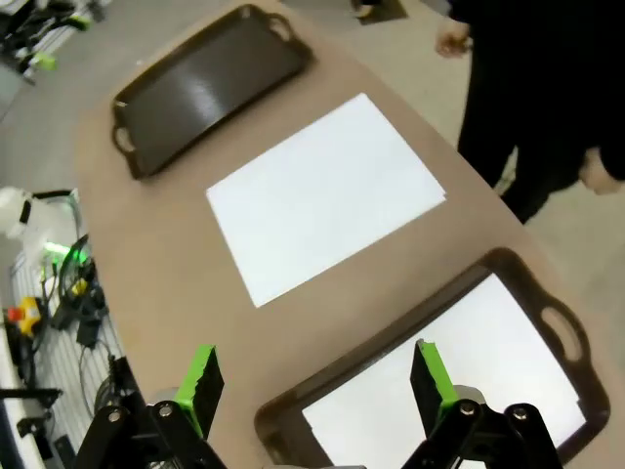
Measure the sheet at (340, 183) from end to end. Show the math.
Physical size ≈ 30.1 cm
Opposite edges: (229, 249), (407, 145)
Apparent size = √((407 - 229)² + (249 - 145)²) = 206 px
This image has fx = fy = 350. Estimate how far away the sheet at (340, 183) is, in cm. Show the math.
Depth = focal length × physical size / apparent size = 350 × 30.1 / 206 = 51.1 cm
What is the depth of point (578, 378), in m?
0.34
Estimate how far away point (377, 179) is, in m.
0.48
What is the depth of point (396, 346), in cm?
41.1
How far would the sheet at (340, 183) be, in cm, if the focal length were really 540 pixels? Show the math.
Depth = focal length × physical size / apparent size = 540 × 30.1 / 206 = 78.9 cm
